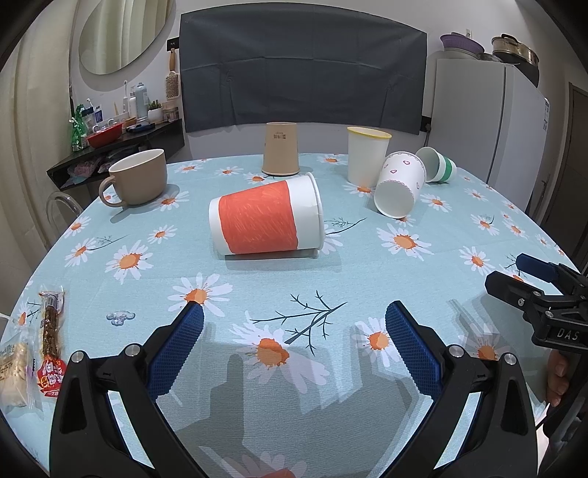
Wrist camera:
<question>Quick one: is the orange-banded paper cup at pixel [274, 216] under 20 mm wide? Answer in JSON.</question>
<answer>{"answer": false}</answer>
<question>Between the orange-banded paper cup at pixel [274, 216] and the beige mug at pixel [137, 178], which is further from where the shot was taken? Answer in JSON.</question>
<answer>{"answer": "beige mug"}</answer>
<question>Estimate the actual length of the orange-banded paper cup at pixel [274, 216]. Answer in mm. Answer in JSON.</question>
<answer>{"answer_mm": 92}</answer>
